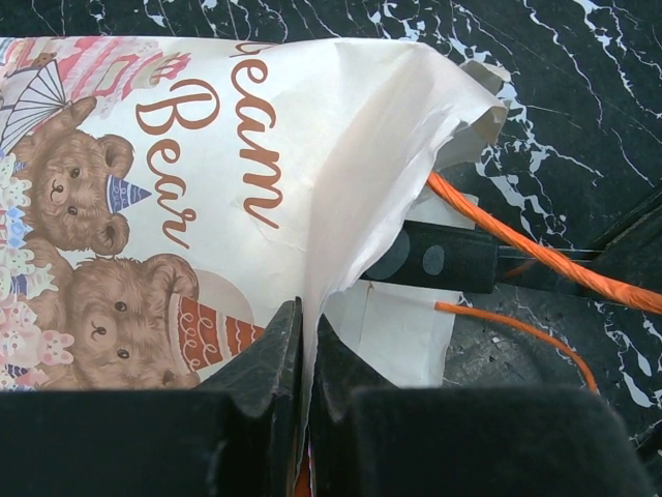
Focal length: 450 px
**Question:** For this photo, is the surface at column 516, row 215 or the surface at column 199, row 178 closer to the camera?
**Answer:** The surface at column 199, row 178

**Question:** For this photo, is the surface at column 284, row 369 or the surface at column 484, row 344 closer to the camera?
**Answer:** The surface at column 284, row 369

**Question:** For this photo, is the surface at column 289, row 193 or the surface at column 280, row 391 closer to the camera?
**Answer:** The surface at column 280, row 391

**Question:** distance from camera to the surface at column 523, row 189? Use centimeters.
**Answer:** Approx. 32.1 centimetres

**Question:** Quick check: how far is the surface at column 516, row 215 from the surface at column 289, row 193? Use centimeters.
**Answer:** Approx. 22.6 centimetres

